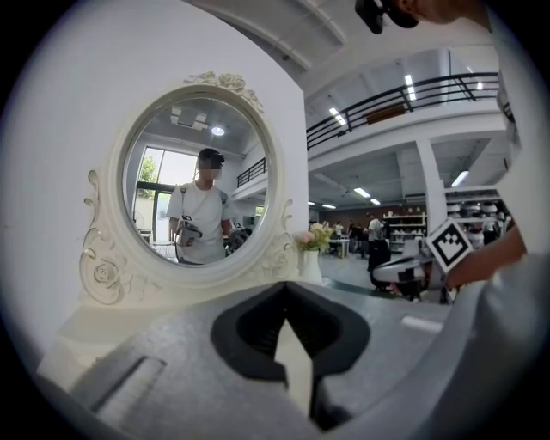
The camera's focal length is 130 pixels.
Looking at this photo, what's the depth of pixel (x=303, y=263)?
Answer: Roughly 55.4 centimetres from the viewpoint.
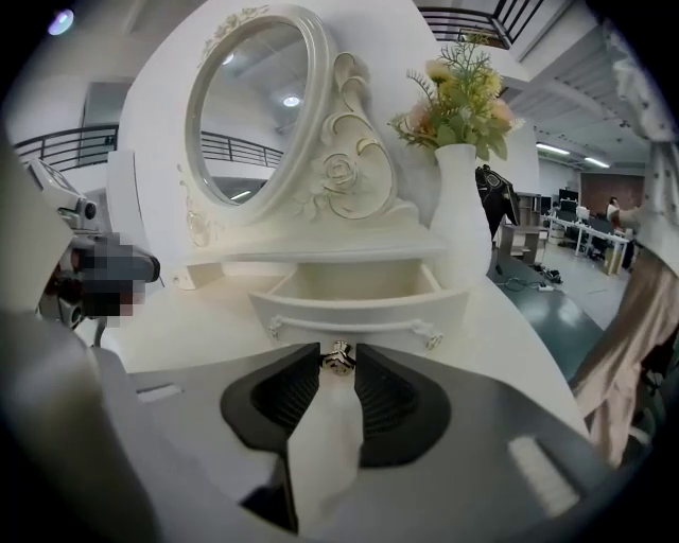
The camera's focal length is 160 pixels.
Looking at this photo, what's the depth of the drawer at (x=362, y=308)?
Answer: Roughly 10.4 centimetres from the viewpoint.
